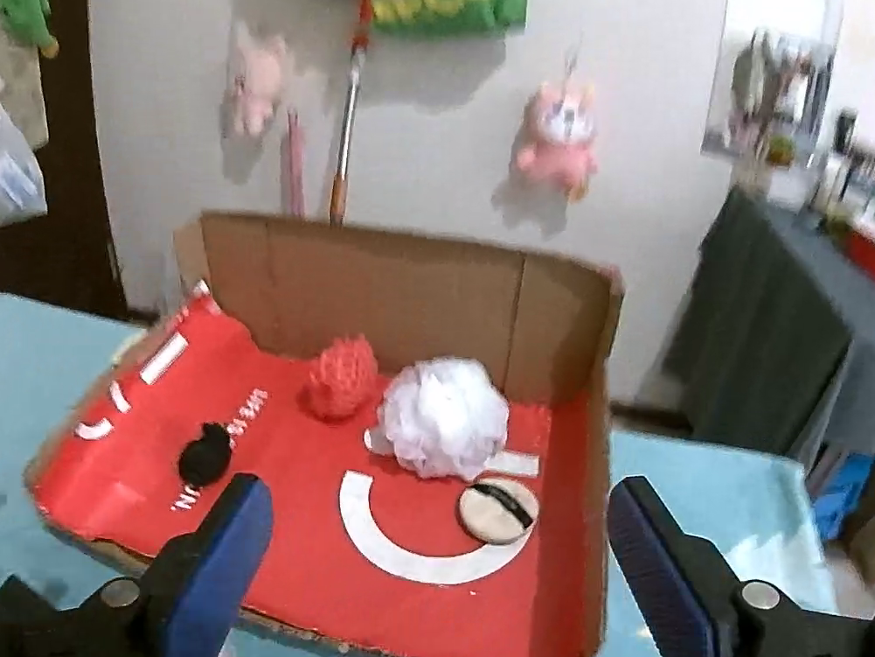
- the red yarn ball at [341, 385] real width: 66 mm
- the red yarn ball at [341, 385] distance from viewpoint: 392 mm
